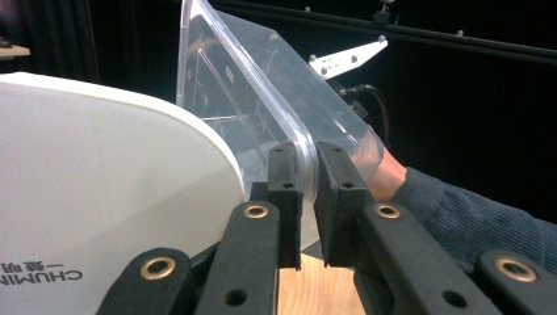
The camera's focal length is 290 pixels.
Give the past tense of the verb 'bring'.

The past tense of 'bring' is 'brought'.

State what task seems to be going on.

The gripper seems to be holding or moving a clear plastic piece while a person's hand is close by.

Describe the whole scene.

Black gripper fingers hold the edge of a clear plastic piece above a light wood surface. A large white curved object with printed lettering is on the left, and a person's hand and dark blue sleeve are on the right. The background is mostly black.

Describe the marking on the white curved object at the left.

Dark printed upside-down lettering

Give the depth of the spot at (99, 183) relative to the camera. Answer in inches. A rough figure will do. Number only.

4

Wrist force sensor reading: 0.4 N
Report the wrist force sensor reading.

The wrist force sensor reads 0.4 N.

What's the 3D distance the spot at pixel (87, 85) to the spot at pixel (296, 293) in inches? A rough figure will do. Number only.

18

